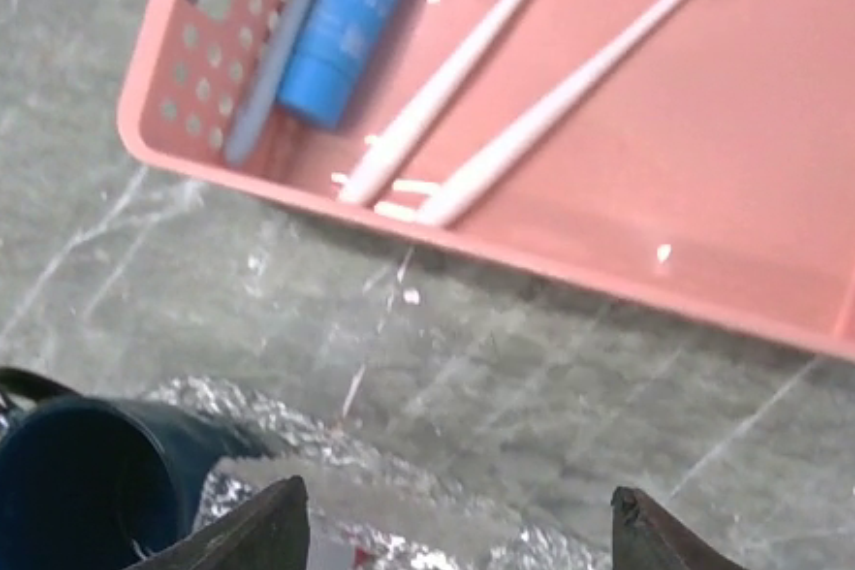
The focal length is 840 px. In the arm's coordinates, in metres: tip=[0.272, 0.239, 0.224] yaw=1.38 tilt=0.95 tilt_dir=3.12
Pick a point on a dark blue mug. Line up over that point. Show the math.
Dark blue mug: pixel (97, 466)
Spot straight below the gripper: (590, 470)
Error right in the image ≈ -0.209 m
Error up in the image ≈ 0.001 m
Image right, in the arm's axes = (cos(yaw), sin(yaw)) = (cos(1.38), sin(1.38)) = (0.190, 0.982)
Image up, in the arm's axes = (-sin(yaw), cos(yaw)) = (-0.982, 0.190)
Move = error right × image right + error up × image up = -0.209 × (0.190, 0.982) + 0.001 × (-0.982, 0.190) = (-0.041, -0.205) m
Goal = tip + move = (0.272, 0.239) + (-0.041, -0.205) = (0.231, 0.034) m
Distance to move = √((-0.041)² + (-0.205)²) = 0.209 m
Lined up to begin with (within 0.02 m)? 0.209 ≥ 0.02, so no
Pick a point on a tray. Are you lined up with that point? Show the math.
Tray: pixel (759, 187)
Spot straight below the gripper: (590, 470)
Error right in the image ≈ 0.070 m
Error up in the image ≈ 0.116 m
Image right, in the arm's axes = (cos(yaw), sin(yaw)) = (cos(1.38), sin(1.38)) = (0.190, 0.982)
Image up, in the arm's axes = (-sin(yaw), cos(yaw)) = (-0.982, 0.190)
Move = error right × image right + error up × image up = 0.070 × (0.190, 0.982) + 0.116 × (-0.982, 0.190) = (-0.101, 0.091) m
Goal = tip + move = (0.272, 0.239) + (-0.101, 0.091) = (0.171, 0.330) m
Distance to move = √((-0.101)² + 0.091²) = 0.136 m
Lined up (within 0.02 m)? 0.136 ≥ 0.02, so no
